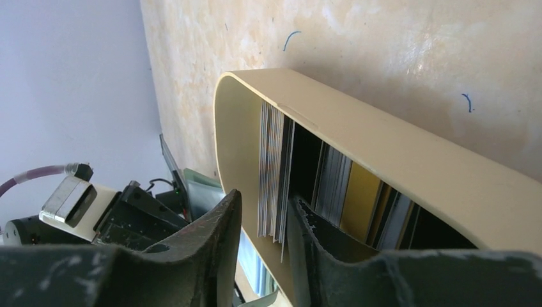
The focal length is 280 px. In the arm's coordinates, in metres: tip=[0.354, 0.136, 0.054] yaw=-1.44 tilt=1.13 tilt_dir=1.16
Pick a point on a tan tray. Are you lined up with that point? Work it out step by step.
Tan tray: at (396, 154)
Where the gripper would land, going straight down: (277, 189)
Offset right in the picture ≈ 0.070 m
Offset up in the picture ≈ 0.045 m
Picture right, in the arm's axes = (cos(yaw), sin(yaw)) = (cos(-1.44), sin(-1.44)) = (0.130, -0.991)
Picture up, in the arm's axes = (-sin(yaw), cos(yaw)) = (0.991, 0.130)
Move = offset right × picture right + offset up × picture up = 0.070 × (0.130, -0.991) + 0.045 × (0.991, 0.130) = (0.054, -0.064) m
New position = tip + move = (0.354, 0.136) + (0.054, -0.064) = (0.408, 0.072) m
Distance to move = √(0.054² + (-0.064)²) = 0.084 m
Lined up (within 0.02 m)? 0.084 ≥ 0.02, so no
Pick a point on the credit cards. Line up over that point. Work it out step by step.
Credit cards: at (271, 169)
Where the gripper would land, going straight down: (277, 189)
Offset right in the picture ≈ -0.008 m
Offset up in the picture ≈ 0.009 m
Picture right, in the arm's axes = (cos(yaw), sin(yaw)) = (cos(-1.44), sin(-1.44)) = (0.130, -0.991)
Picture up, in the arm's axes = (-sin(yaw), cos(yaw)) = (0.991, 0.130)
Move = offset right × picture right + offset up × picture up = -0.008 × (0.130, -0.991) + 0.009 × (0.991, 0.130) = (0.008, 0.009) m
New position = tip + move = (0.354, 0.136) + (0.008, 0.009) = (0.362, 0.145) m
Distance to move = √(0.008² + 0.009²) = 0.012 m
Lined up before moving (within 0.02 m)? 0.012 < 0.02, so yes
